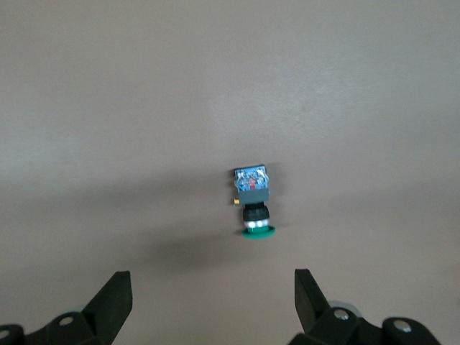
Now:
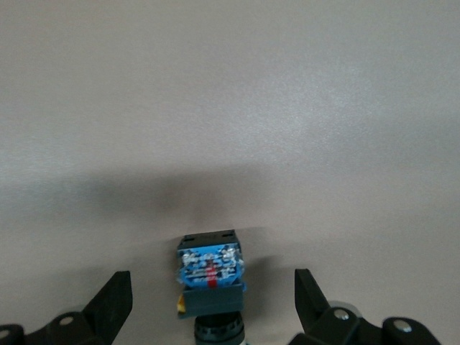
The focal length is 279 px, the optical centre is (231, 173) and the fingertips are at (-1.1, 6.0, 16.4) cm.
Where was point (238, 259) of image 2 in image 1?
[265, 174]
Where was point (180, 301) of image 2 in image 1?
[235, 198]
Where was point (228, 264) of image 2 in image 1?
[260, 177]
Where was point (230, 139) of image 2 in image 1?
[258, 114]
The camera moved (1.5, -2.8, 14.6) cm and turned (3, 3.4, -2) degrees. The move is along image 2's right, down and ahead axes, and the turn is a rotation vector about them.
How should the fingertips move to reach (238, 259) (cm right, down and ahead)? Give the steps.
Match in image 1: (265, 174)
Lens distortion: small
Without the rotation = (265, 174) rotated by (-3, -3.4, 2) degrees = (248, 189)
Parallax in y = 189 − 259 = -70 px
Pixels from centre = 189 − 173 = 16 px
Depth = (focal length × move down − pixels from centre × move ahead) ÷ parallax = (279 × (-2.8) − 16 × 14.6) ÷ (-70) = (-781.2 − 233.6) ÷ (-70) = -1014.8 ÷ (-70) = 14.5 cm
Right of the camera = (x − centre x) × depth ÷ focal length = (238 − 231) × 14.5 ÷ 279 = 0.4 cm
Down from the camera = (y − centre y) × depth ÷ focal length = (259 − 173) × 14.5 ÷ 279 = 4.5 cm
Offset = (right, down, depth) − fingertips = (0.4, 4.5, 14.5) − (-1.1, 6.0, 16.4) = (1.5, -1.5, -1.9) cm
Would the fingertips close on that exact spot? maybe
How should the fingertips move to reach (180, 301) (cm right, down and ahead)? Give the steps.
Match in image 1: (235, 198)
Lens distortion: small
Without the rotation = (235, 198) rotated by (-3, -3.4, 2) degrees = (217, 213)
Parallax in y = 213 − 301 = -88 px
Pixels from centre = 213 − 173 = 40 px
Depth = (focal length × move down − pixels from centre × move ahead) ÷ parallax = (279 × (-2.8) − 40 × 14.6) ÷ (-88) = (-781.2 − 584) ÷ (-88) = -1365.2 ÷ (-88) = 15.5 cm
Right of the camera = (x − centre x) × depth ÷ focal length = (180 − 231) × 15.5 ÷ 279 = -2.8 cm
Down from the camera = (y − centre y) × depth ÷ focal length = (301 − 173) × 15.5 ÷ 279 = 7.1 cm
Offset = (right, down, depth) − fingertips = (-2.8, 7.1, 15.5) − (-1.1, 6.0, 16.4) = (-1.7, 1.1, -0.9) cm
Would the fingertips close on that exact spot? maybe
